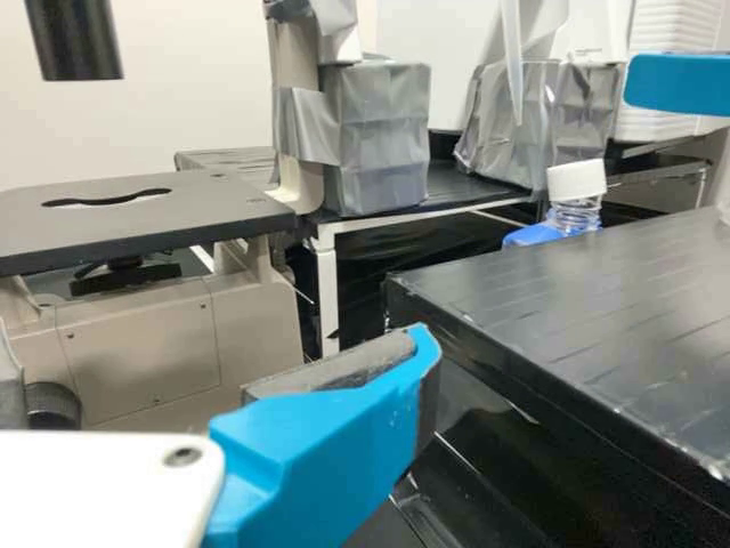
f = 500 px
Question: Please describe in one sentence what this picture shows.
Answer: The picture shows a close view of a blue and white gripper in a workspace with black-covered surfaces, beige equipment, objects wrapped in grey material, and a bottle with a white cap.

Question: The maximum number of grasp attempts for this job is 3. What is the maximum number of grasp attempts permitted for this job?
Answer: The maximum number of grasp attempts permitted is 3.

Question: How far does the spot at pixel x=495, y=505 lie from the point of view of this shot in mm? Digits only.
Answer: 325

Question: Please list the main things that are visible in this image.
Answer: A blue and white gripper, a capped bottle, black-covered surfaces, beige equipment with a dark flat top, and grey-wrapped objects are visible.

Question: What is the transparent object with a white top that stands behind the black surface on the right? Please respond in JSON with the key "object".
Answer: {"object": "bottle"}

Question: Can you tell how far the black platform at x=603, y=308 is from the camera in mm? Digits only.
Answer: 240

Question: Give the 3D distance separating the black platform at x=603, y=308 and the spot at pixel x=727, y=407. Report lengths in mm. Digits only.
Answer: 78

